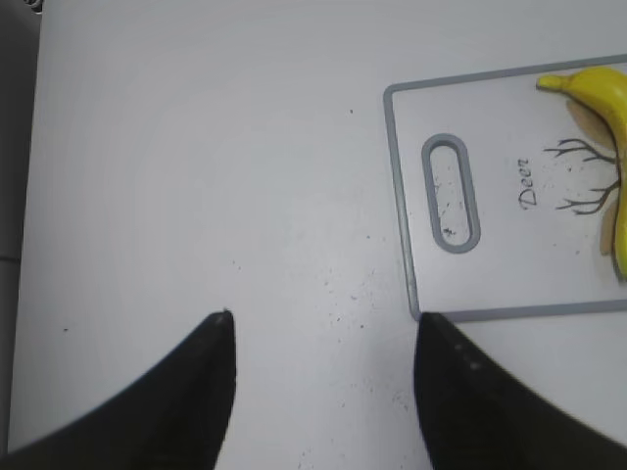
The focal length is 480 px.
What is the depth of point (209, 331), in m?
0.103
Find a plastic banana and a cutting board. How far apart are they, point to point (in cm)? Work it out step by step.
Plastic banana: at (600, 87), depth ≈ 40.4 cm
Cutting board: at (497, 247), depth ≈ 41.4 cm
Gap in the image plane ≈ 15.6 cm
Depth gap = 41.4 − 40.4 = 1.0 cm
Distance = √(gap in the image plane² + depth gap²) = √(15.6² + 1.0²) = 15.6 cm
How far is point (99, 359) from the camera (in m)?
0.449
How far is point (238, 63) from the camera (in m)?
0.494
